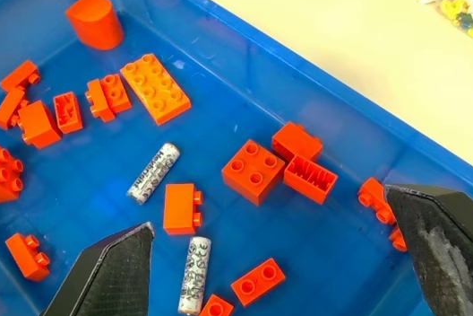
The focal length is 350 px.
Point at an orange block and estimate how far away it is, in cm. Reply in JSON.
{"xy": [157, 90], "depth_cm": 26.8}
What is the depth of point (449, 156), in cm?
18.9
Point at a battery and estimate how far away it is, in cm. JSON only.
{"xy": [165, 158], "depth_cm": 24.6}
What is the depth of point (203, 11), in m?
0.24
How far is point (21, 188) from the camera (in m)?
0.24
